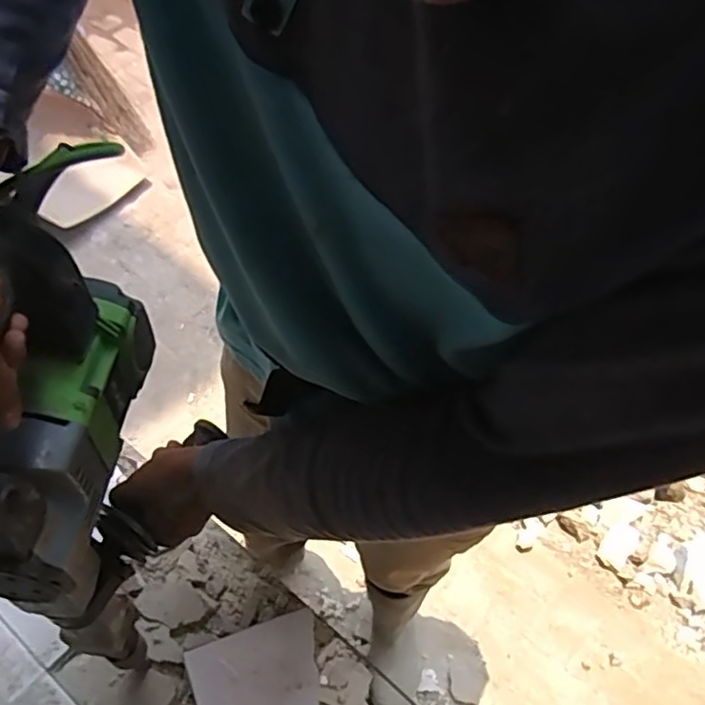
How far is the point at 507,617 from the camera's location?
4.554 feet

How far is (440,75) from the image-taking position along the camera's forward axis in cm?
19.6

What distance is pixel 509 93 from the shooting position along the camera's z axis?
0.188 metres

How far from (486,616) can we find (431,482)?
47.45 inches

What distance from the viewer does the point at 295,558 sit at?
4.566 ft

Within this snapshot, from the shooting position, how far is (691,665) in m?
1.396

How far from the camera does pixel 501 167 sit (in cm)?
20.2

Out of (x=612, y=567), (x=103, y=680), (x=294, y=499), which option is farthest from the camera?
(x=612, y=567)

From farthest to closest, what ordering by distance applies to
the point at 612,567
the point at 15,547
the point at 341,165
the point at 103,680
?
the point at 612,567 → the point at 103,680 → the point at 15,547 → the point at 341,165

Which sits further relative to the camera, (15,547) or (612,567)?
(612,567)

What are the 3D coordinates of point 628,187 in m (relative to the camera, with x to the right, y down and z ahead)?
(0.076, -0.043, 0.184)

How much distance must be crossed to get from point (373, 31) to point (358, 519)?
0.276 meters

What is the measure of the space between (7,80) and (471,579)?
1.350 m

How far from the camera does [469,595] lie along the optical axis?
139.5 cm

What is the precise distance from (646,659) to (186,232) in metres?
1.765

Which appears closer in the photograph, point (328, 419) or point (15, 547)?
point (15, 547)

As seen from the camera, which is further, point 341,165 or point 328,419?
point 328,419

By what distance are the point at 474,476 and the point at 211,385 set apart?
1478 mm

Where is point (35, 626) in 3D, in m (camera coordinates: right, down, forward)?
(-0.394, 0.342, 0.714)

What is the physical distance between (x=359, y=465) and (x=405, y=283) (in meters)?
0.135

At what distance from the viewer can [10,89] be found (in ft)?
1.164

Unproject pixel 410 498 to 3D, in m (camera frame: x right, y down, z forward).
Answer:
(0.033, 0.085, 0.345)

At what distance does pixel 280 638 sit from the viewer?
0.746 m
